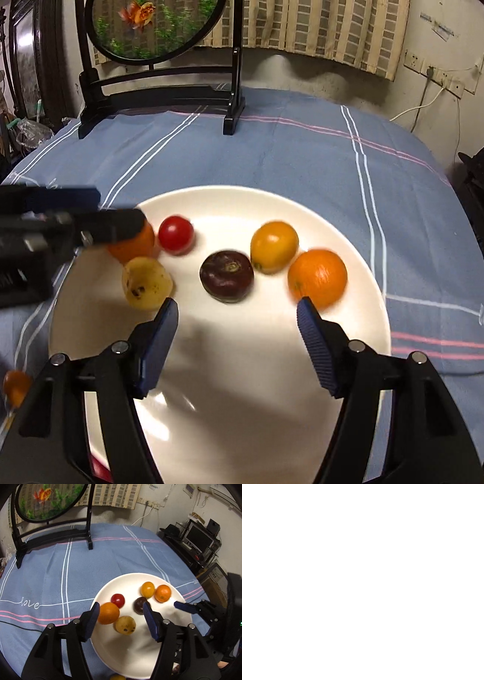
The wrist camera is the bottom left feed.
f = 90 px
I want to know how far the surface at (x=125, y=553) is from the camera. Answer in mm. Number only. 336
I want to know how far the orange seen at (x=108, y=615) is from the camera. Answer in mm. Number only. 149
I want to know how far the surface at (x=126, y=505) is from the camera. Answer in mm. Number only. 685
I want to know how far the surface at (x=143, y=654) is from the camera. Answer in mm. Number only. 142
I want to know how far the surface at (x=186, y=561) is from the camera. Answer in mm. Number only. 813
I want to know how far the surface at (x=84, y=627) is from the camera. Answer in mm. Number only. 71
